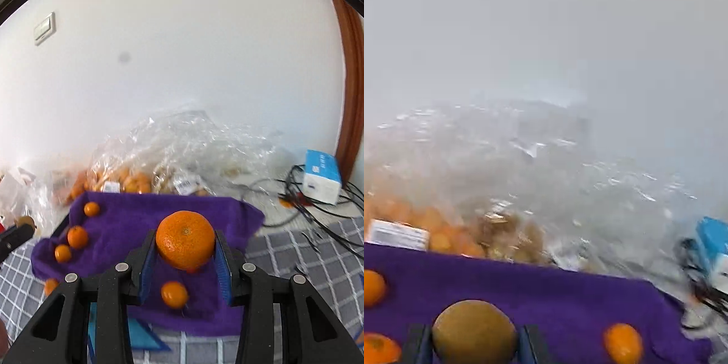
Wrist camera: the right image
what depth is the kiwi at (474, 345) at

About 10.3 centimetres.

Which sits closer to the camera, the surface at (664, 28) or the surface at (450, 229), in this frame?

The surface at (450, 229).

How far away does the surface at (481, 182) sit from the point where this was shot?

About 40.3 centimetres.

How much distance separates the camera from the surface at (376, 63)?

About 34.7 centimetres.

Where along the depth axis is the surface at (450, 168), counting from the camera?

About 38.5 centimetres.

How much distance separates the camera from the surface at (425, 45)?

About 36.0 centimetres.

